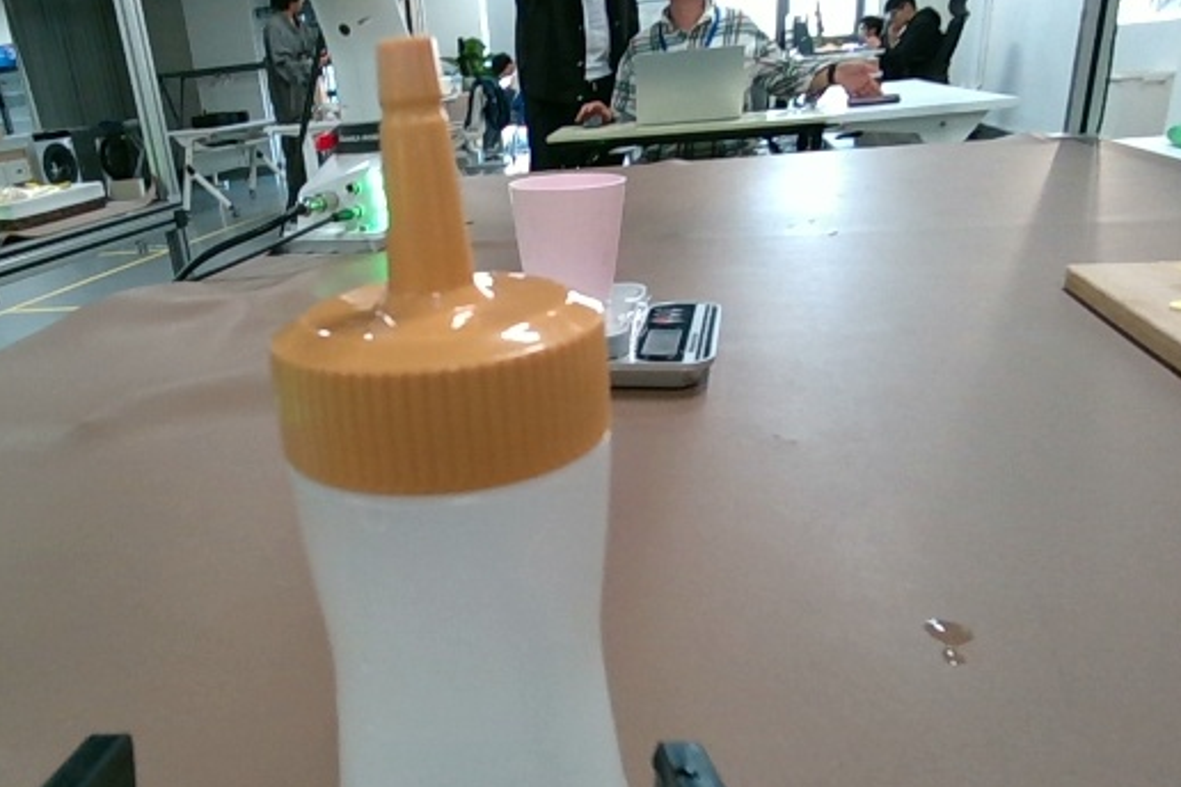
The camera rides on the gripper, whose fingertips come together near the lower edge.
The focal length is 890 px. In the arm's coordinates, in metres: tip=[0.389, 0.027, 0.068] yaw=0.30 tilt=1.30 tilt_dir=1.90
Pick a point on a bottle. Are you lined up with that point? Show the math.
Bottle: pixel (456, 639)
Spot straight below the gripper: (403, 758)
Error right in the image ≈ 0.014 m
Error up in the image ≈ -0.019 m (measured in the arm's xy plane; from this camera angle, the point appears above the landing spot)
Image right, in the arm's axes = (cos(yaw), sin(yaw)) = (cos(0.30), sin(0.30)) = (0.955, 0.296)
Image up, in the arm's axes = (-sin(yaw), cos(yaw)) = (-0.296, 0.955)
Move = error right × image right + error up × image up = 0.014 × (0.955, 0.296) + (-0.019) × (-0.296, 0.955) = (0.019, -0.014) m
Target = tip + move = (0.389, 0.027) + (0.019, -0.014) = (0.408, 0.013) m
Length of the move = √(0.019² + (-0.014)²) = 0.024 m
Lined up (within 0.02 m)? 0.024 ≥ 0.02, so no
